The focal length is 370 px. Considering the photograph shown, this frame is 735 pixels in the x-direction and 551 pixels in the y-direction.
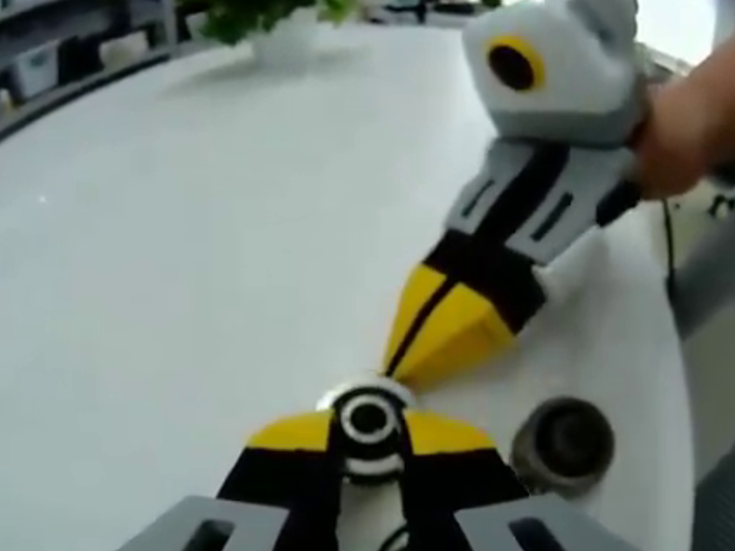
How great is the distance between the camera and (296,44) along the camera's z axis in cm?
61.5

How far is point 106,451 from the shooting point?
0.12 meters

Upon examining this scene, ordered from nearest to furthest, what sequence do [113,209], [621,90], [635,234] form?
[621,90], [635,234], [113,209]

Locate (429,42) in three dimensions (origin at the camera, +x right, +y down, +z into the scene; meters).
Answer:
(0.194, -0.701, 0.940)

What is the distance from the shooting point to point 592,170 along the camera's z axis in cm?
12.3

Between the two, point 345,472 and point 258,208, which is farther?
point 258,208

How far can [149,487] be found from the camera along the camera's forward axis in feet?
0.38

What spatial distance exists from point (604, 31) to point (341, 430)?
17.7 centimetres

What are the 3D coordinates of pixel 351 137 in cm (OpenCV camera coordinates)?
(-1.6, -14.1, 35.7)

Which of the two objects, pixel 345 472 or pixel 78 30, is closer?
pixel 345 472

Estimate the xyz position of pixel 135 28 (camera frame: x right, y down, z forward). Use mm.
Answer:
(-1584, -1638, 1697)

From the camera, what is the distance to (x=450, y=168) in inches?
12.11

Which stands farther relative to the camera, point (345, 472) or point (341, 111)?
point (341, 111)

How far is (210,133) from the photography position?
0.38 meters

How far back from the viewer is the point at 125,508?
0.344 ft

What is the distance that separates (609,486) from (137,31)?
9.429 ft

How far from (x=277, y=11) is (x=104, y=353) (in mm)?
632

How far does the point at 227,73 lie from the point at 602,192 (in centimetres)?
75.6

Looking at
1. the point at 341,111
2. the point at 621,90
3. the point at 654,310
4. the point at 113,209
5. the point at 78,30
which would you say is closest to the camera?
the point at 621,90

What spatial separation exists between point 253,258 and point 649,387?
0.794 ft

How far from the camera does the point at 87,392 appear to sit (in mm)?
142

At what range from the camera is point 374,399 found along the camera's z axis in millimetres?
130

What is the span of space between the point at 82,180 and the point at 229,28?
0.46 meters
